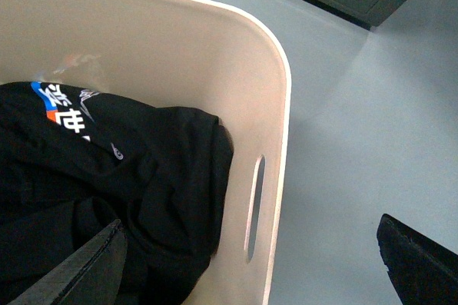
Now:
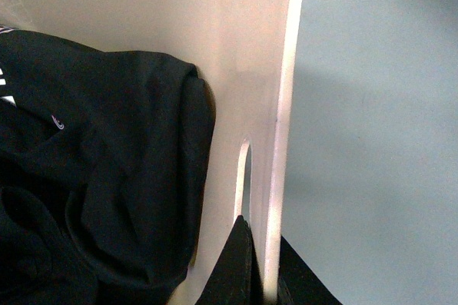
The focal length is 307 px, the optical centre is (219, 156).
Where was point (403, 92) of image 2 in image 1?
[435, 192]
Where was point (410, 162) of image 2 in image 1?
hidden
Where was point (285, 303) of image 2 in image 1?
on the gripper
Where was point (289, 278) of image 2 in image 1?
on the gripper
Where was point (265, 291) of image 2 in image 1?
on the gripper
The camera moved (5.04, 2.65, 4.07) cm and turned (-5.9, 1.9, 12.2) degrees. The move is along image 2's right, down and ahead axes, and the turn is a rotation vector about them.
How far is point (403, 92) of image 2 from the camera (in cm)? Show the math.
Match in image 1: (435, 192)
Lens distortion: small
Corrected for the turn = (435, 192) rotated by (5.9, -1.9, -12.2) degrees = (420, 116)
Shift in y = 116 - 92 = 24 px
Pixels from centre = 116 - 156 = -40 px
Depth = (focal length * move down - pixels from centre * move ahead) / shift = (307 * 2.65 - (-40) * 4.07) / 24 = (813.55 - (-162.8)) / 24 = 976.35 / 24 = 40.7 cm
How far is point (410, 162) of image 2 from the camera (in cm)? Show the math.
Match in image 1: hidden, so can't triangulate
Depth ≈ 39.2 cm
